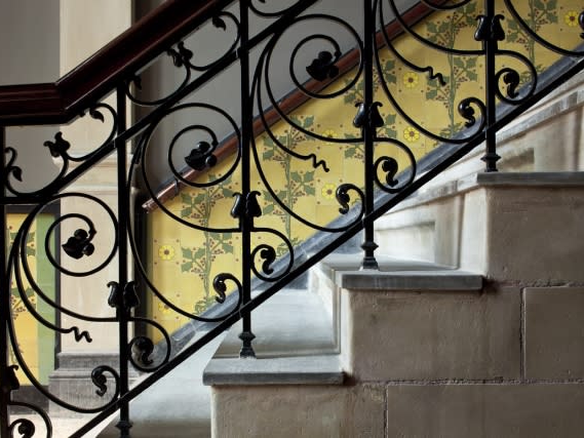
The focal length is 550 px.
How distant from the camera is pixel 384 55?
291 centimetres

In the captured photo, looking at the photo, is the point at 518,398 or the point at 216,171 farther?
the point at 216,171

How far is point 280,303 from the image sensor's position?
2.08m

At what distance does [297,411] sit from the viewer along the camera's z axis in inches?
44.0

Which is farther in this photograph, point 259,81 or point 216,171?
point 216,171

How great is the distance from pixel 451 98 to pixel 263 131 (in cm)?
100

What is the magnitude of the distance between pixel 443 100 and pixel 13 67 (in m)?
2.24

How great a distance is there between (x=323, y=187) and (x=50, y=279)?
1456 millimetres

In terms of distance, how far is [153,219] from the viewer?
111 inches

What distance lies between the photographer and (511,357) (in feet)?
3.60

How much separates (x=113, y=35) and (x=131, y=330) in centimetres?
148

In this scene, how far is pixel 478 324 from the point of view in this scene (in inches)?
43.5

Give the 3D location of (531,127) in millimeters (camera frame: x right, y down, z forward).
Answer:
(630, -241, 1446)

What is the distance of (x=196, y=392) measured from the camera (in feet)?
5.34

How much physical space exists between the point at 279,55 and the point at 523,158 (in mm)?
1667

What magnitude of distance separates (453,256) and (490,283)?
9.1 inches

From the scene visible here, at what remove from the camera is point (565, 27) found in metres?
2.90

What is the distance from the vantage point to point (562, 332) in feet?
3.60

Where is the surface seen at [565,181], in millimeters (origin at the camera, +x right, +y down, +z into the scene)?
(548, -76, 1099)

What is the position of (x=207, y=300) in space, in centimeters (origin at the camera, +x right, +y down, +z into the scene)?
(-43, 41, 282)
